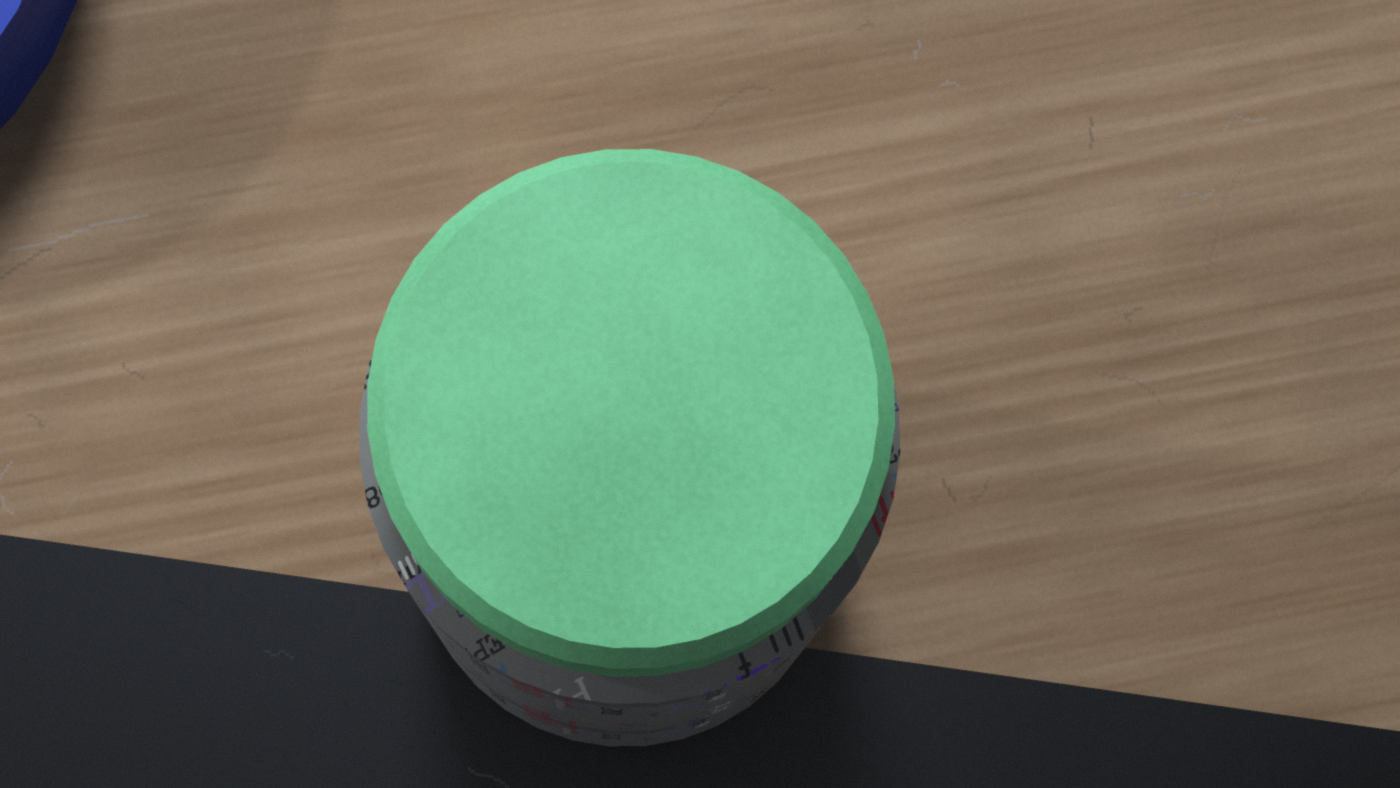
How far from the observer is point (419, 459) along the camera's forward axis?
0.944ft

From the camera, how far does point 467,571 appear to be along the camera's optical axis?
0.937ft

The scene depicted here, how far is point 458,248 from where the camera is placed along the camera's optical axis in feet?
0.958

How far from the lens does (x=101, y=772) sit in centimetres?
39.6

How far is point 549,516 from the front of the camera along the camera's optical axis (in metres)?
0.287

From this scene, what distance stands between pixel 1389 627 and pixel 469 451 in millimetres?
176

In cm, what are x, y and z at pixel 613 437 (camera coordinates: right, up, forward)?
(-0.9, -0.5, 28.9)

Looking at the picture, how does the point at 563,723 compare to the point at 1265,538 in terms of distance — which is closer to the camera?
the point at 563,723

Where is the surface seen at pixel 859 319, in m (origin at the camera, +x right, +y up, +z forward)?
(0.017, 0.008, 0.292)

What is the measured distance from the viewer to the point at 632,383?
29.0cm

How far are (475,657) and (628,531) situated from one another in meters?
0.030

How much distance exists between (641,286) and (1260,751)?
0.511 feet

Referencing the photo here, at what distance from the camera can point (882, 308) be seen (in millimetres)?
412

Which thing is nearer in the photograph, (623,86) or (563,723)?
(563,723)

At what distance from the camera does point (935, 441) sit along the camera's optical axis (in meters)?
0.409

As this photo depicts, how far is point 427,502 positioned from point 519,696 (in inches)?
2.17

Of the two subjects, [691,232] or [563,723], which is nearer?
[691,232]

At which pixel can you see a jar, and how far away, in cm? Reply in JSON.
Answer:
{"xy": [629, 441], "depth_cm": 28.9}
